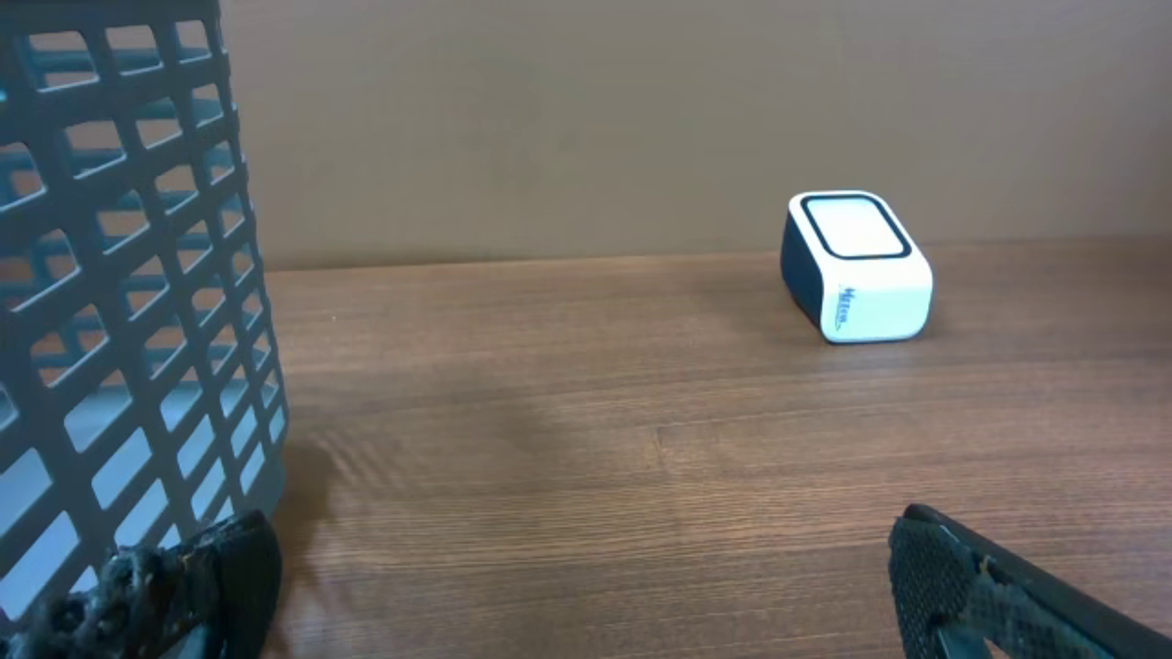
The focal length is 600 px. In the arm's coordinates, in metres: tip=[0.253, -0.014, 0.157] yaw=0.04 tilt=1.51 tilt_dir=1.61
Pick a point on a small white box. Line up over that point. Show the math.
Small white box: at (856, 273)
Spot straight below the gripper: below the image
Gap right in the image ≈ 0.201 m
Gap up in the image ≈ 0.347 m
Image right, in the arm's axes = (cos(yaw), sin(yaw)) = (cos(0.04), sin(0.04)) = (0.999, 0.040)
Image up, in the arm's axes = (-sin(yaw), cos(yaw)) = (-0.040, 0.999)
Move = gap right * image right + gap up * image up = 0.201 * (0.999, 0.040) + 0.347 * (-0.040, 0.999) = (0.187, 0.355) m
Target = tip + move = (0.253, -0.014) + (0.187, 0.355) = (0.440, 0.341) m
Length of the move = sqrt(0.187^2 + 0.355^2) = 0.401 m
Lined up before the move (within 0.02 m)? 0.401 >= 0.02, so no
